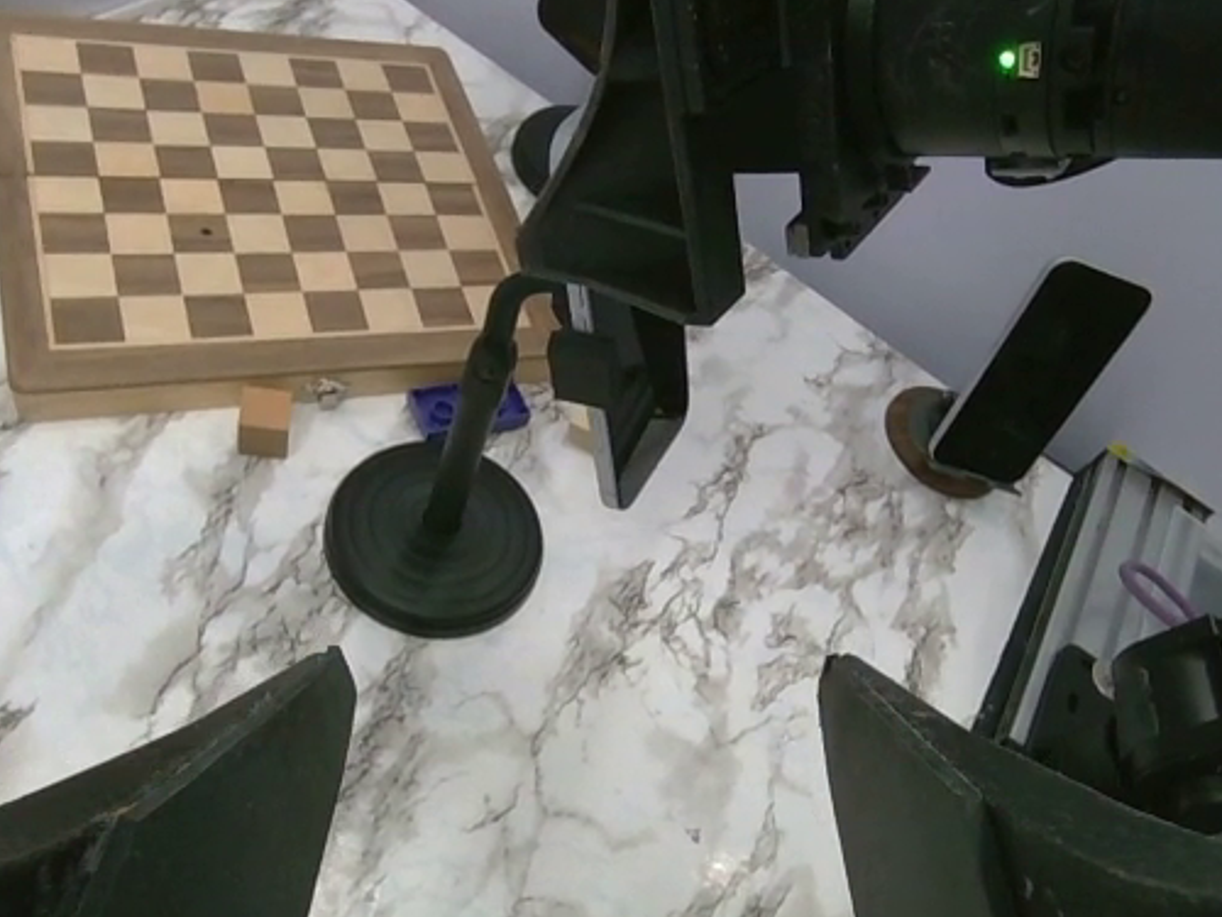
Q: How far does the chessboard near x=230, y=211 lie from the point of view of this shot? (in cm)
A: 54.0 cm.
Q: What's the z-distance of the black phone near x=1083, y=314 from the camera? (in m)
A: 0.548 m.
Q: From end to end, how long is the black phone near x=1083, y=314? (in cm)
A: 14.2 cm.
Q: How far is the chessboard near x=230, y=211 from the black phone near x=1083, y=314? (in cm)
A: 49.2 cm.
